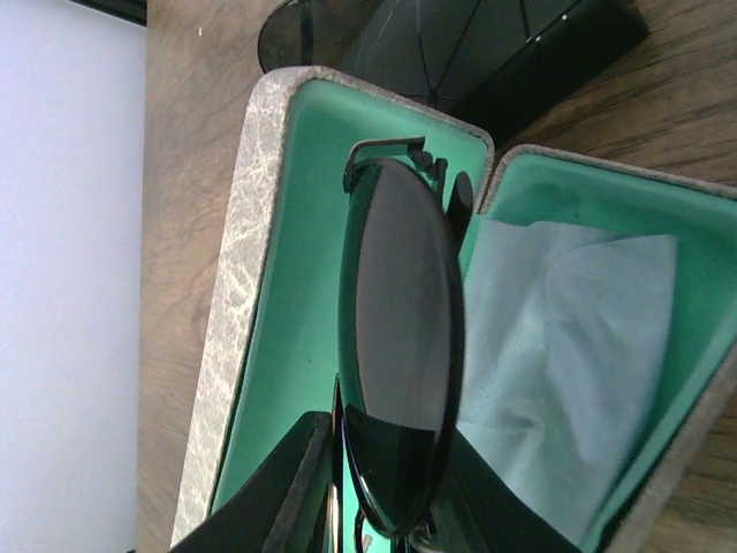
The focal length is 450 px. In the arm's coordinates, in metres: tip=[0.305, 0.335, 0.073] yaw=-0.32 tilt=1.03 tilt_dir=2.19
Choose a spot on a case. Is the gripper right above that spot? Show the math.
Case: at (270, 357)
Spot straight below the gripper: (373, 438)
Offset right in the image ≈ -0.016 m
Offset up in the image ≈ 0.017 m
Image right, in the arm's axes = (cos(yaw), sin(yaw)) = (cos(-0.32), sin(-0.32)) = (0.949, -0.315)
Image up, in the arm's axes = (-sin(yaw), cos(yaw)) = (0.315, 0.949)
Move = offset right × image right + offset up × image up = -0.016 × (0.949, -0.315) + 0.017 × (0.315, 0.949) = (-0.010, 0.021) m
New position = tip + move = (0.305, 0.335) + (-0.010, 0.021) = (0.295, 0.356) m
Length of the move = √((-0.010)² + 0.021²) = 0.023 m
Lined up (within 0.02 m)? 0.023 ≥ 0.02, so no
